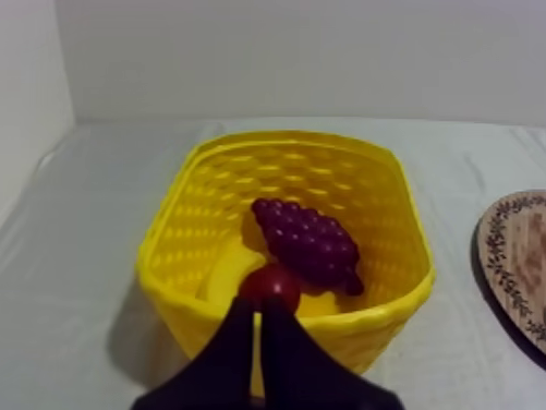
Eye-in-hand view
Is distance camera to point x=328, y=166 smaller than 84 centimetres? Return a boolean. True
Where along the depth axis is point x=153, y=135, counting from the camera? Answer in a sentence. The depth is 66.4 centimetres.
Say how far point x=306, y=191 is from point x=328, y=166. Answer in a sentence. That's roughly 3.5 centimetres.
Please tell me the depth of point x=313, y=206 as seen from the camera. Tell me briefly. Depth: 42.4 centimetres.
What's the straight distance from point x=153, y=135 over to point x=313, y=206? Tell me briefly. ~35.5 centimetres
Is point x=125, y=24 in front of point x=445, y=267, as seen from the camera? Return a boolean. False
